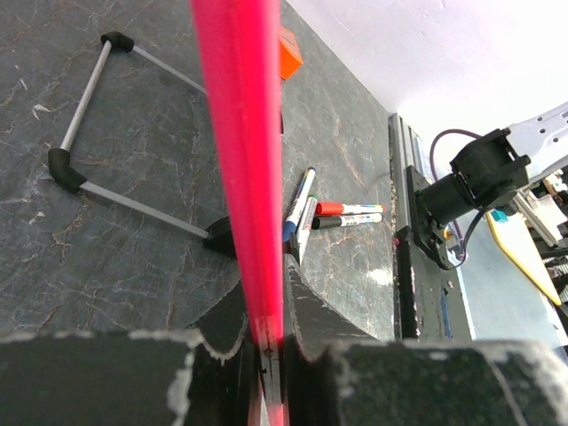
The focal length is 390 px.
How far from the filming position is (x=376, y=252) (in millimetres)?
423

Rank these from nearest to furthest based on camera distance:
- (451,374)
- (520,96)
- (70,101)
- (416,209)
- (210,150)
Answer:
(451,374)
(70,101)
(210,150)
(416,209)
(520,96)

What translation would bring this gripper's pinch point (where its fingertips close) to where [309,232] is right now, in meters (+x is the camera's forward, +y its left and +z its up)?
(0.189, -0.026, 0.002)

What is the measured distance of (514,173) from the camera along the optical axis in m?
0.48

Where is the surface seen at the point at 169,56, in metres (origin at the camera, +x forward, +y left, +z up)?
(0.341, 0.102, 0.140)

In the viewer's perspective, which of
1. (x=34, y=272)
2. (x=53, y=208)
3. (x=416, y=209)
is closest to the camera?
(x=34, y=272)

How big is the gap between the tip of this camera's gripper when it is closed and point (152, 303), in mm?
94

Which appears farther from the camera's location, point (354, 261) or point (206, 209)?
point (354, 261)

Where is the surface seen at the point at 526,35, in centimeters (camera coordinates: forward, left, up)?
(69.5, -43.8, 32.1)

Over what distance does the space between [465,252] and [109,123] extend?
1.647 ft

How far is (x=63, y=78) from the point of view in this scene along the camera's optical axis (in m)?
0.24

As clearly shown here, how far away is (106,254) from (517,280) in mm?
846

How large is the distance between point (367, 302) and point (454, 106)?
1.970 ft

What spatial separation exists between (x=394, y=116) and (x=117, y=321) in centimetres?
73.5

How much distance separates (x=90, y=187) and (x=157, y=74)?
0.14 metres

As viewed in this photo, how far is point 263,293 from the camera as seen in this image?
0.07 m

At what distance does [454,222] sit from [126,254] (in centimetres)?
57.9

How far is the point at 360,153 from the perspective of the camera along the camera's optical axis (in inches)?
21.61

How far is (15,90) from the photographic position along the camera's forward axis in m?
0.21

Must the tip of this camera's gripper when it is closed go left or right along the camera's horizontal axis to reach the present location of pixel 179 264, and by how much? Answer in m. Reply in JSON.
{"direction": "left", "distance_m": 0.059}

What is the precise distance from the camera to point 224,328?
3.19 inches

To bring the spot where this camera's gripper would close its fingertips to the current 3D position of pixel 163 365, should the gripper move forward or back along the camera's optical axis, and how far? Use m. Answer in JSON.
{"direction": "back", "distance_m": 0.116}

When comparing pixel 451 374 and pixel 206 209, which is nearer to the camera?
pixel 451 374

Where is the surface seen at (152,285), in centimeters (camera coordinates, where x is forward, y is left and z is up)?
(21.3, 7.4, -4.0)

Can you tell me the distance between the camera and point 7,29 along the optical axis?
23.3 cm

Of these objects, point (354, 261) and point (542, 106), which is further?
point (542, 106)

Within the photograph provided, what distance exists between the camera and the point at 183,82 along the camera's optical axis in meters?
0.33
